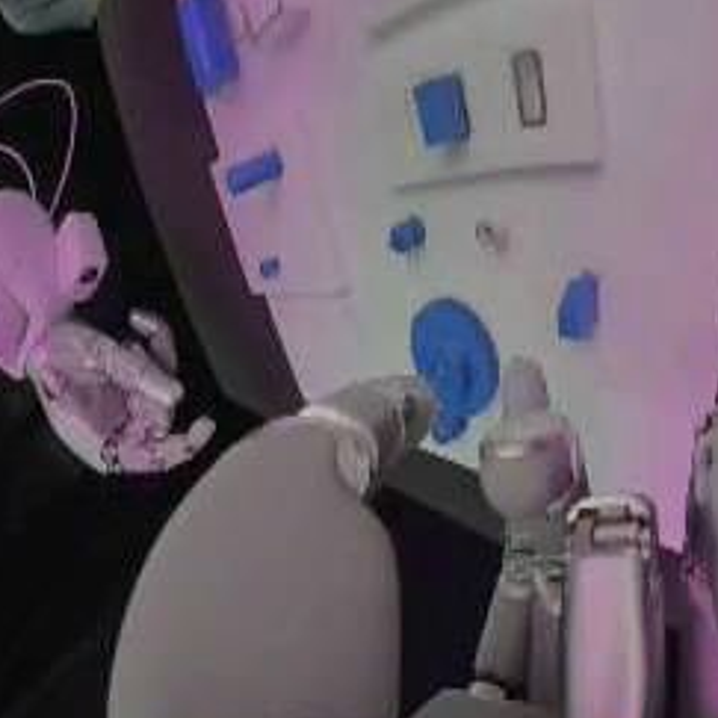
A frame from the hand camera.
Query: Looking at this photo, would you say pixel (616, 311) is nearer to the camera than pixel (713, 163)?
Result: Nope
Query: Please verify whether the lens is less than 54cm from the disc.
Result: Yep
Query: Camera distance of pixel (155, 107)? [centimeters] Number only.
Result: 42.2
